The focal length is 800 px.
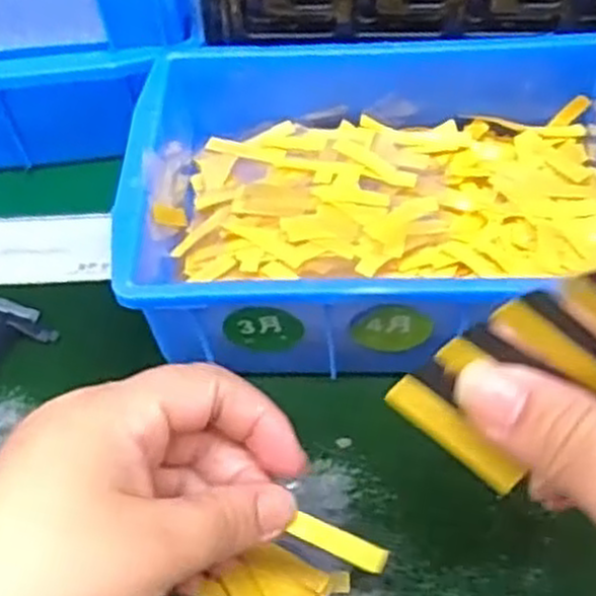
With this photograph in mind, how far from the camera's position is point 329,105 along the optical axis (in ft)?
1.214

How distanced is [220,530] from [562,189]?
0.204 metres

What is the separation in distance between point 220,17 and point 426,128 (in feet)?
0.330

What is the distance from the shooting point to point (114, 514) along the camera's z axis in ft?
0.648

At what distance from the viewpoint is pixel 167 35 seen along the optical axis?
0.356 m

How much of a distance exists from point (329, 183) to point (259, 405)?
0.128m

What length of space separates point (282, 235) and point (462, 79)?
11.2cm

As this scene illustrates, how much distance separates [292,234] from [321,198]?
2.3cm

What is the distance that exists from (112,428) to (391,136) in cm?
20.6

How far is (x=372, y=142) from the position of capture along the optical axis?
0.355 m

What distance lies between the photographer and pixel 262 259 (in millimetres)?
314

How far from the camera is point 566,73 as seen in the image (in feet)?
1.131

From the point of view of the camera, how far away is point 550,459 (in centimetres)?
16.9

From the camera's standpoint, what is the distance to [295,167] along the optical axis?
0.347 metres

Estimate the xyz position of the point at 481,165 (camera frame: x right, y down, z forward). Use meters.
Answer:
(0.079, -0.055, 0.344)

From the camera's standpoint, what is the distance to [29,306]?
0.345m

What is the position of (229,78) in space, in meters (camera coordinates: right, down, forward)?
(-0.030, -0.097, 0.365)

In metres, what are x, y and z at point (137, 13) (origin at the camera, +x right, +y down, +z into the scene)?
(-0.067, -0.118, 0.346)
